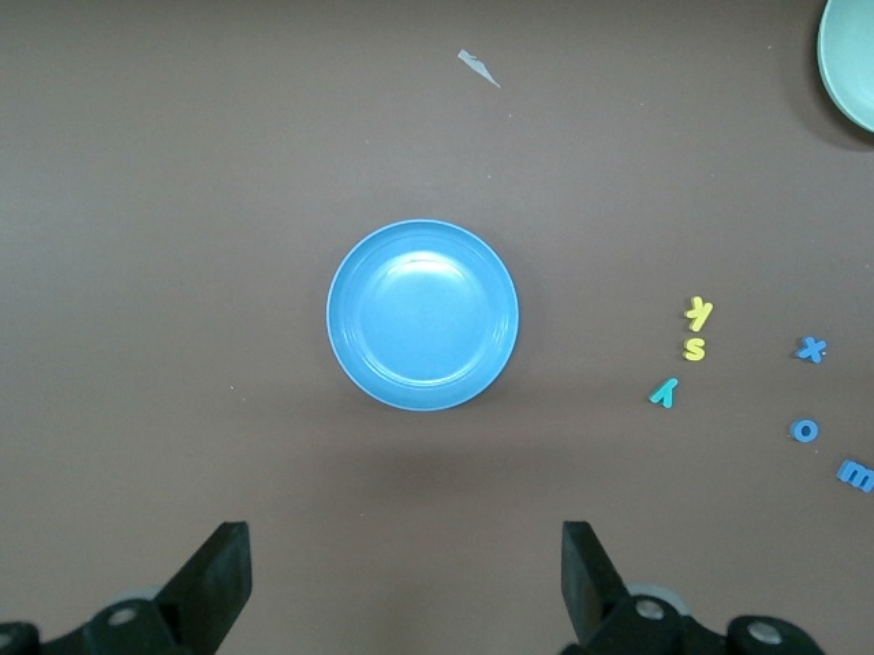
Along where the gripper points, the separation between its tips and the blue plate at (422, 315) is 16 in.
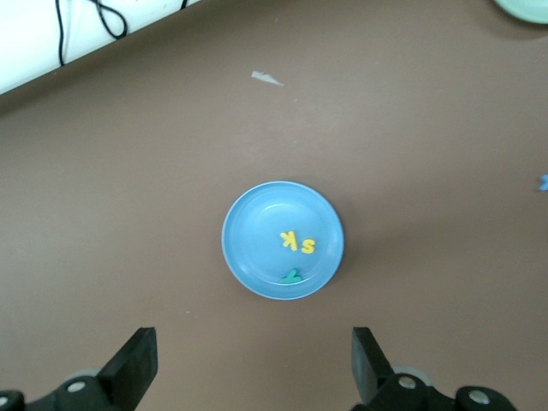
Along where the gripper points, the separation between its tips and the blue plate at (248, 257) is 16 in.
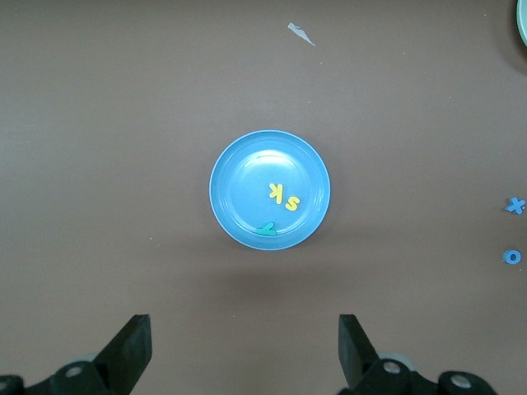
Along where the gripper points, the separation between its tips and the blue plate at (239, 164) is 15 in.
